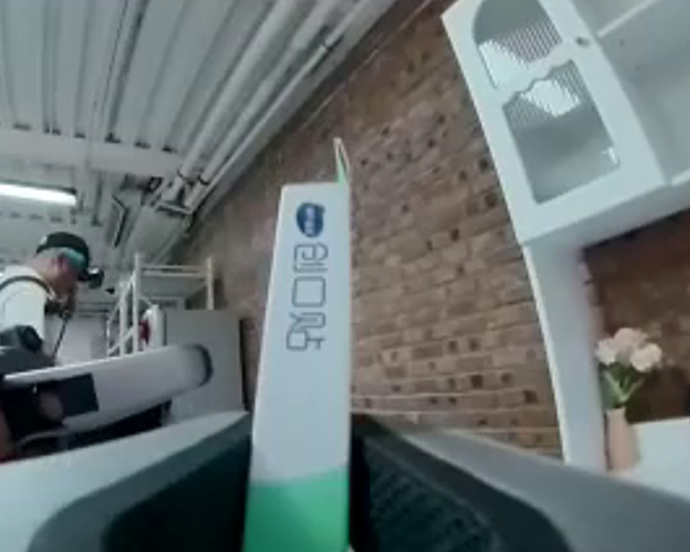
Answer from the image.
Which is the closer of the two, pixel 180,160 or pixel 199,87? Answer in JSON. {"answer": "pixel 199,87"}
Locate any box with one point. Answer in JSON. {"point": [303, 386]}
